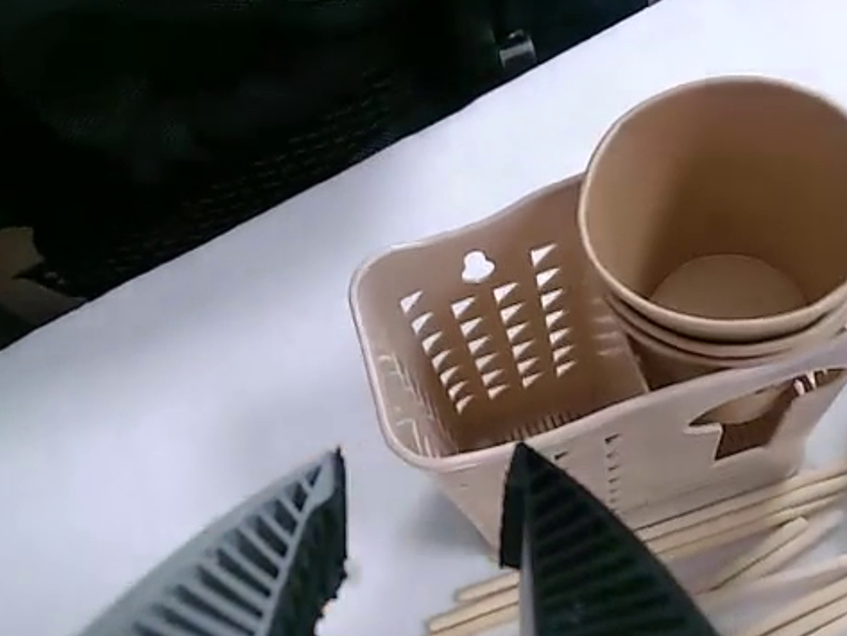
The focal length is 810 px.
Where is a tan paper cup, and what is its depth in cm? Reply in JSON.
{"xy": [751, 174], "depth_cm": 23.3}
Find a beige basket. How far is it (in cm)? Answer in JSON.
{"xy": [484, 362], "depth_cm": 32.0}
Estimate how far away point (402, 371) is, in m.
0.276
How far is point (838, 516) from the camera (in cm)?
32.2
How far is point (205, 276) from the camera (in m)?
0.444
